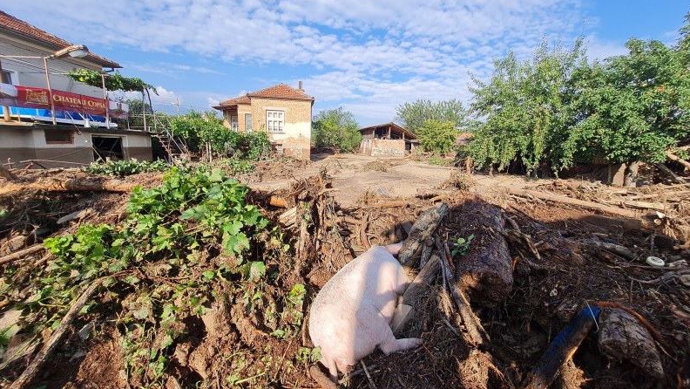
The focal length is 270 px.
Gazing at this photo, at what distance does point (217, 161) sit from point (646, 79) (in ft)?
64.5

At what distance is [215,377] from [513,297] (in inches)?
143

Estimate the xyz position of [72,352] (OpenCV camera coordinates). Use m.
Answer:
(-2.54, 1.47, 2.49)

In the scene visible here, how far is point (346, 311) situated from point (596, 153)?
540 inches

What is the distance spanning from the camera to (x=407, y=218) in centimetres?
550

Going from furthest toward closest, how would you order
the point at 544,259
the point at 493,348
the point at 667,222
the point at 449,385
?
the point at 667,222 > the point at 544,259 > the point at 493,348 > the point at 449,385

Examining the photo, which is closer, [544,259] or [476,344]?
[476,344]

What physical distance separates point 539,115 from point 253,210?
1554 centimetres

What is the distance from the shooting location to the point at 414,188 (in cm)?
1063

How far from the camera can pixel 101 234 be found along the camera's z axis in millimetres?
3067

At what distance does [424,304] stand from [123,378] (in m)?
3.01

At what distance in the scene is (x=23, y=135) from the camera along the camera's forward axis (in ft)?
30.5

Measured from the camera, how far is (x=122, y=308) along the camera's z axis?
2.80m

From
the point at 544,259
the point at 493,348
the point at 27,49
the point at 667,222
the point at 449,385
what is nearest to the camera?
the point at 449,385

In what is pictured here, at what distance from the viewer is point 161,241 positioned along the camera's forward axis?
295cm

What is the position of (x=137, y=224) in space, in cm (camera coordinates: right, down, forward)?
(-257, 37, 329)

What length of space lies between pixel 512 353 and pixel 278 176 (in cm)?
1213

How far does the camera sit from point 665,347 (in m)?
2.44

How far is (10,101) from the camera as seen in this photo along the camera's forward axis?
9.04 meters

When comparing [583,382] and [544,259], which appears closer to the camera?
[583,382]

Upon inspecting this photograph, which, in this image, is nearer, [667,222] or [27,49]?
[667,222]

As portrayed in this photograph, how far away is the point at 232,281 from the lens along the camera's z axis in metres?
3.04

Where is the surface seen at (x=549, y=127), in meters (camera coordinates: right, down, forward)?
(9.90, -3.24, 12.89)
